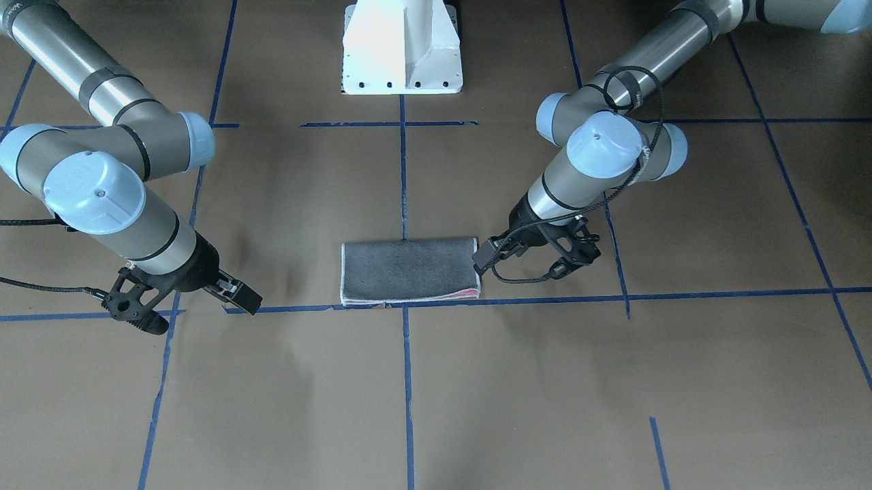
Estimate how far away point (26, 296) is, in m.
0.810
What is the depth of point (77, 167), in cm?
45.6
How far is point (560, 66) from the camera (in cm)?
107.9
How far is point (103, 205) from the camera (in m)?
0.453
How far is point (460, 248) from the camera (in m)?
0.872
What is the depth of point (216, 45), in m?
1.064
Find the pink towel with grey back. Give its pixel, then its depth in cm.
(373, 272), 84.6 cm
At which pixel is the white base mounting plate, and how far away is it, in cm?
(390, 46), 99.9 cm
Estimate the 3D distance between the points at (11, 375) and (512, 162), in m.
0.945
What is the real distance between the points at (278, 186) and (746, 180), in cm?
95.2
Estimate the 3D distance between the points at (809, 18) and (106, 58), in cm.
99.2
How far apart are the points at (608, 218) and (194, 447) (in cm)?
82.3
